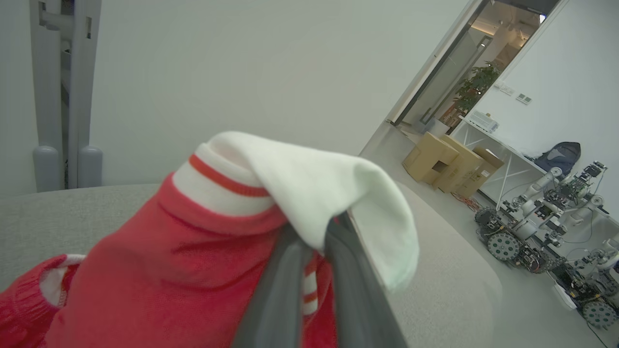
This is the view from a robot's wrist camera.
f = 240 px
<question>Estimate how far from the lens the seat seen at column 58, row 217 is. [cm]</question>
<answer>The camera is 26.0cm from the seat seen at column 58, row 217.</answer>
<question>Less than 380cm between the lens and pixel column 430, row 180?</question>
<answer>yes</answer>
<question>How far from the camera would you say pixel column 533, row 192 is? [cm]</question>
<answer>Maybe 200.8cm.</answer>
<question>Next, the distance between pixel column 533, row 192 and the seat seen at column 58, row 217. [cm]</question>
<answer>Best guess: 285.3cm.</answer>
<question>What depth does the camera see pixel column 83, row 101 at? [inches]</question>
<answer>Looks like 17.7in.</answer>
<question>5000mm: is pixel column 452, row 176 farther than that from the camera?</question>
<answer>no</answer>
